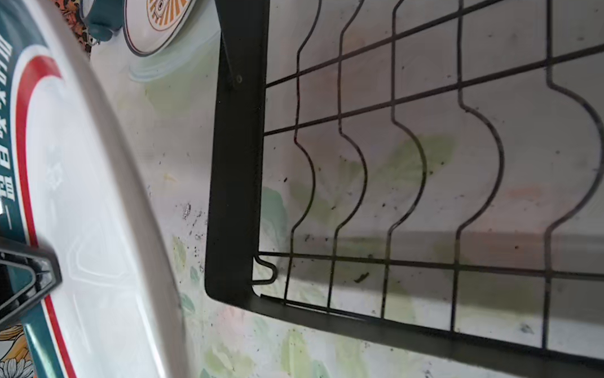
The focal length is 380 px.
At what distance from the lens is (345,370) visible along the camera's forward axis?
275 mm

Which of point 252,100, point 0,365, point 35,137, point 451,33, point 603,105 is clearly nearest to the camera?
point 35,137

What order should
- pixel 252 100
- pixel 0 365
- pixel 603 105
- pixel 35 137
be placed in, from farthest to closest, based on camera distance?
pixel 0 365 > pixel 252 100 > pixel 603 105 > pixel 35 137

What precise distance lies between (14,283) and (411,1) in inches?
11.11

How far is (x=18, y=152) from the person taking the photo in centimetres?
14.5

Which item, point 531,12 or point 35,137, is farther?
point 531,12

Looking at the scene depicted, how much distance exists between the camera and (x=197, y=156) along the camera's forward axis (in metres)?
0.41

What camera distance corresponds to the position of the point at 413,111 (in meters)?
0.26

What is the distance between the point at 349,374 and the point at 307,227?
0.10 meters

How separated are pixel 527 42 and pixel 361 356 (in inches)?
7.48

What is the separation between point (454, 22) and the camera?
0.25 meters

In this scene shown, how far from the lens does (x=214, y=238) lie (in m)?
0.27

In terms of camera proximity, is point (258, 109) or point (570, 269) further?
point (258, 109)

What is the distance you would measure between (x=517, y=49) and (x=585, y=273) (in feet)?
0.35

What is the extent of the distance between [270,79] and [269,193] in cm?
9.5

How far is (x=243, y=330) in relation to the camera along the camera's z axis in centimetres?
33.4

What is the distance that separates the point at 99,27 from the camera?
1.750 feet

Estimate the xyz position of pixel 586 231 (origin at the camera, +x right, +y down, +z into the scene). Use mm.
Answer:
(122, 19, 212)

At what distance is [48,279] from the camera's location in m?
0.16

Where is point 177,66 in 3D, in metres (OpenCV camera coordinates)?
(-0.151, -0.139, 0.447)

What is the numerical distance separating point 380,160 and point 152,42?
352mm

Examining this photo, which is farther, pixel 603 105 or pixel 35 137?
pixel 603 105

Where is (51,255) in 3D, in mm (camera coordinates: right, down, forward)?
(-124, 31, 163)
